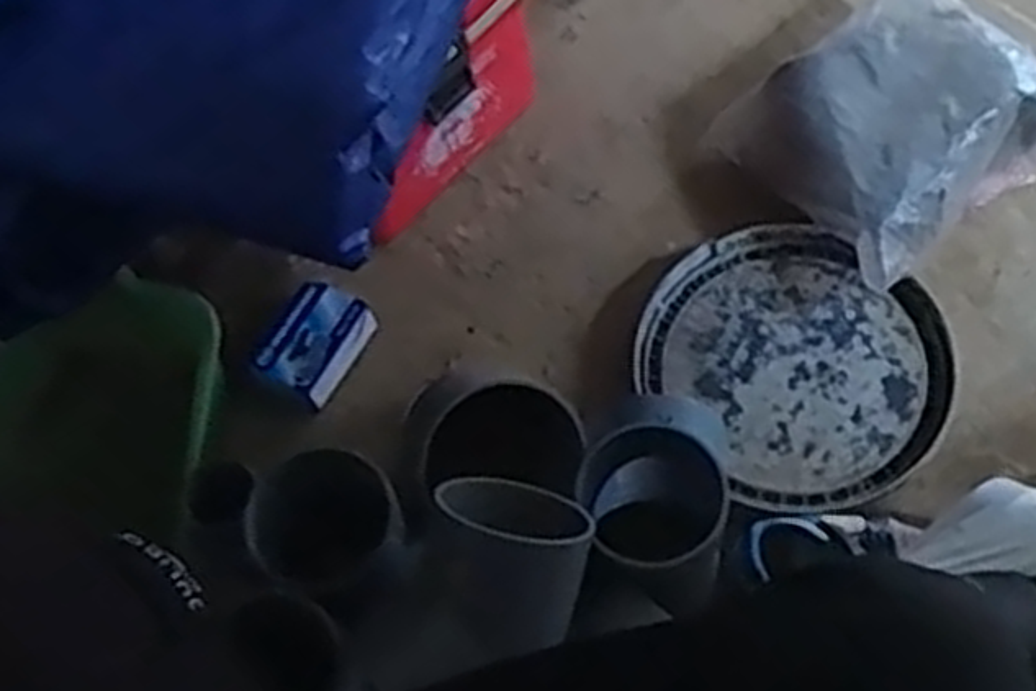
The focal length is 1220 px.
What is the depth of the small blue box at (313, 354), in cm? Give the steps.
Opposite edges: (348, 292), (279, 394)
Physical span ≈ 12.6 cm
Span in the image = √((348 - 279)² + (394 - 292)²) = 123 px
Depth = focal length × physical span / span in the image = 1220 × 12.6 / 123 = 125.0 cm
